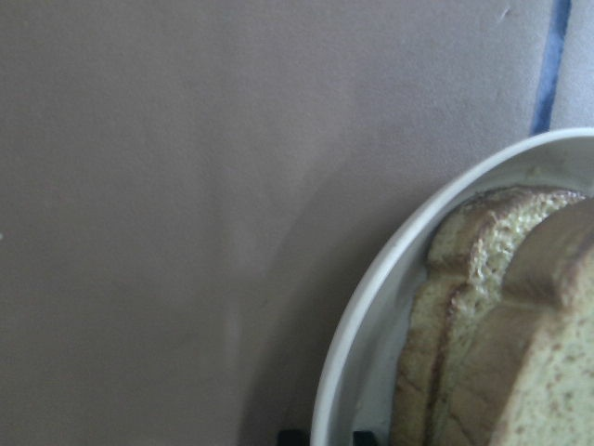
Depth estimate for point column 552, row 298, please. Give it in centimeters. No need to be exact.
Roughly 10 centimeters.
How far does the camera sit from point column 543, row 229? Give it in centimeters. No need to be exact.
About 12 centimeters.
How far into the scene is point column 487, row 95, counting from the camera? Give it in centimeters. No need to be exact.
Point column 487, row 95 sits about 16 centimeters away.
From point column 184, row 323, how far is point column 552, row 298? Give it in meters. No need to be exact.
Looks like 0.10 meters.
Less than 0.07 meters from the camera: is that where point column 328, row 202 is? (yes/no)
No
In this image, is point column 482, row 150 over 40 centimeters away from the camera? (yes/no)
No
